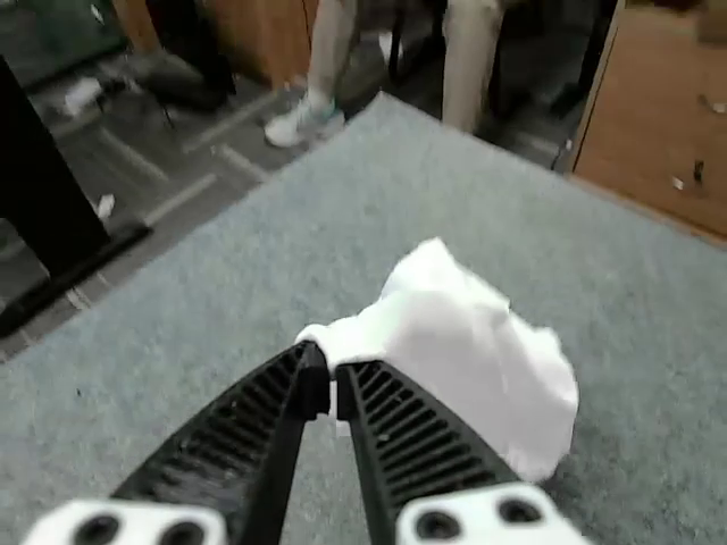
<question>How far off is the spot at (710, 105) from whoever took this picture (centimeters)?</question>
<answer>96.8 centimeters from the camera.</answer>
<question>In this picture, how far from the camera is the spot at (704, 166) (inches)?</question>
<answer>Looks like 40.7 inches.</answer>
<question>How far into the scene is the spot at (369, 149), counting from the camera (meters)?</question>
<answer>Somewhere near 0.728 meters.</answer>
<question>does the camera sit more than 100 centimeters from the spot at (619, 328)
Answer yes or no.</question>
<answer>no</answer>
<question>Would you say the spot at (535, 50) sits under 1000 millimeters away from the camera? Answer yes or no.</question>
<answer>no</answer>
